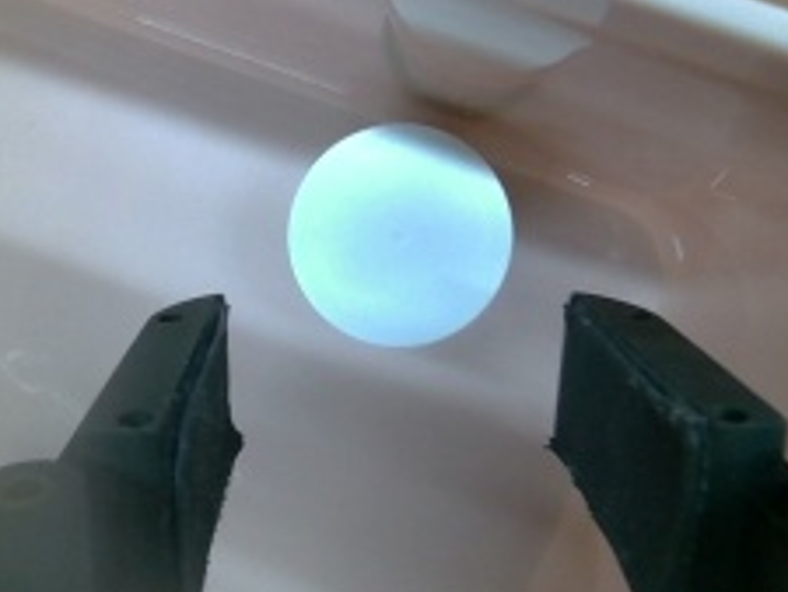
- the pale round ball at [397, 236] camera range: 13.6 centimeters
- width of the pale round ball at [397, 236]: 4.0 centimeters
